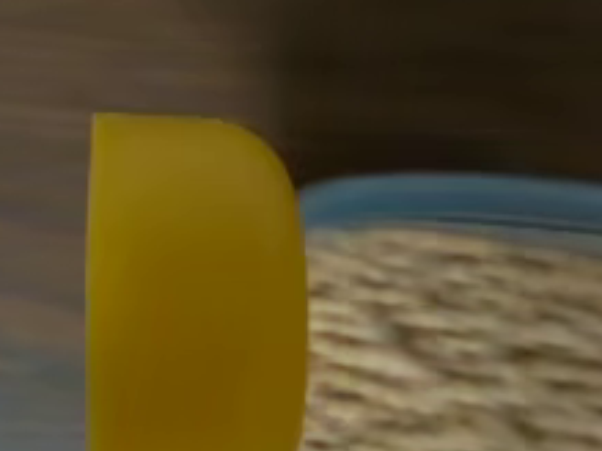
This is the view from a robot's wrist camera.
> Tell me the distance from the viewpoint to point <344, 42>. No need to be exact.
310 mm
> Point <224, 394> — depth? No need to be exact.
108 mm
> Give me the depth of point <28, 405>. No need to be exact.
284 mm
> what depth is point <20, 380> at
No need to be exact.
284 mm
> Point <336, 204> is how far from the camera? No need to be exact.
233 mm
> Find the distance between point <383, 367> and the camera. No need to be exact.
241 mm
